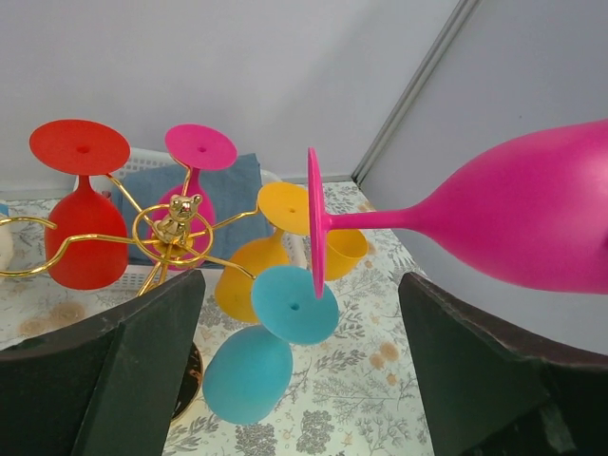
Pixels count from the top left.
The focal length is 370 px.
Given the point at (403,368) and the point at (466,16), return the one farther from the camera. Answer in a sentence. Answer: Of the point at (403,368) and the point at (466,16), the camera is farther from the point at (466,16).
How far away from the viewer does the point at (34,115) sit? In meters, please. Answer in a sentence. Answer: Looking through the camera, the point at (34,115) is about 0.547 metres away.
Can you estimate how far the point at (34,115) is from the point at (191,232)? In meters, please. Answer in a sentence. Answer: The point at (191,232) and the point at (34,115) sit about 0.411 metres from each other.
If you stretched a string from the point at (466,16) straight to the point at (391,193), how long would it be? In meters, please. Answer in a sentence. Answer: The straight-line distance between the point at (466,16) and the point at (391,193) is 0.443 metres.
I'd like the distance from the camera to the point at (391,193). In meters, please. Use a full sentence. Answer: The distance between the camera and the point at (391,193) comes out to 1.026 metres.
